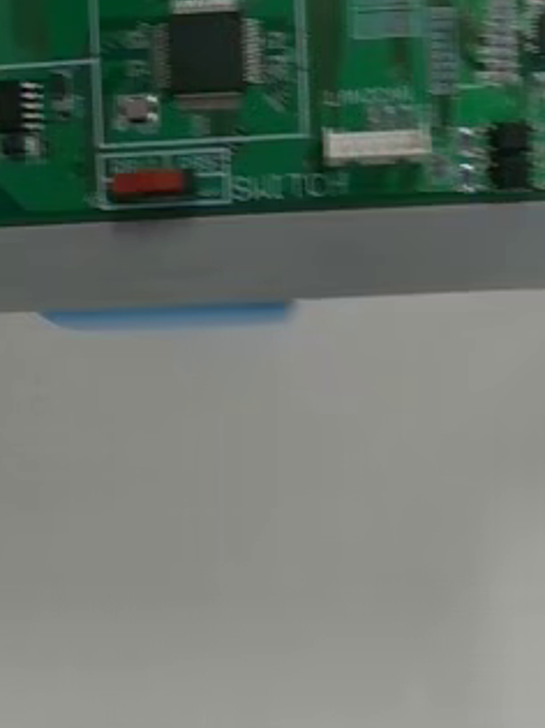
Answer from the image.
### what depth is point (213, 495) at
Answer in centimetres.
25.9 centimetres.

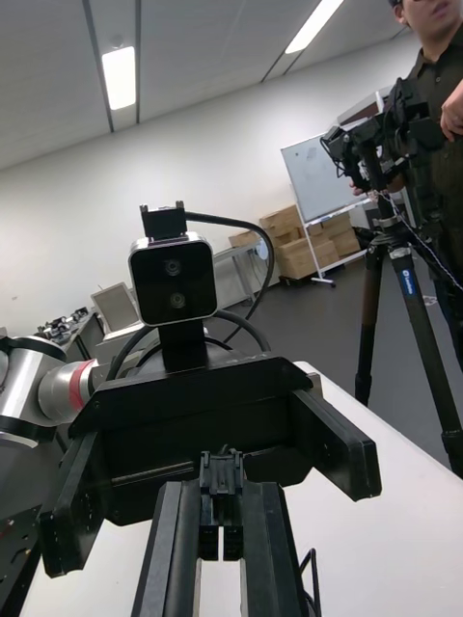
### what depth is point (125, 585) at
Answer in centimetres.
59.1 centimetres.

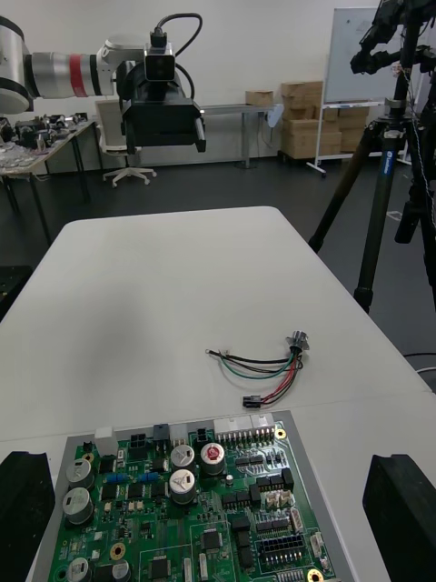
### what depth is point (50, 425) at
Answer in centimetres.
48.3 centimetres.

